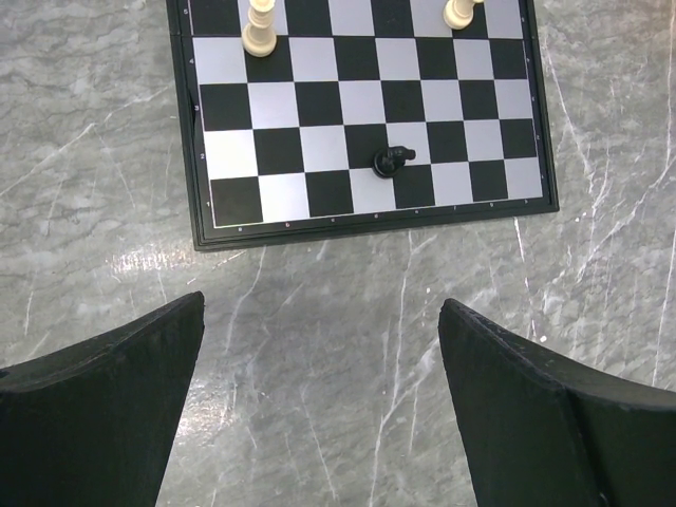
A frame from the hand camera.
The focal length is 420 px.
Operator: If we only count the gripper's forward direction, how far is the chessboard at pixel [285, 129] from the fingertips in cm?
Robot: Approximately 19.5 cm
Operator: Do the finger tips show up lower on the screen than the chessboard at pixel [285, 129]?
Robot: Yes
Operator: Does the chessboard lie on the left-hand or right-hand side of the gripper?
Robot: Left
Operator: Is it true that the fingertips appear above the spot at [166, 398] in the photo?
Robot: Yes
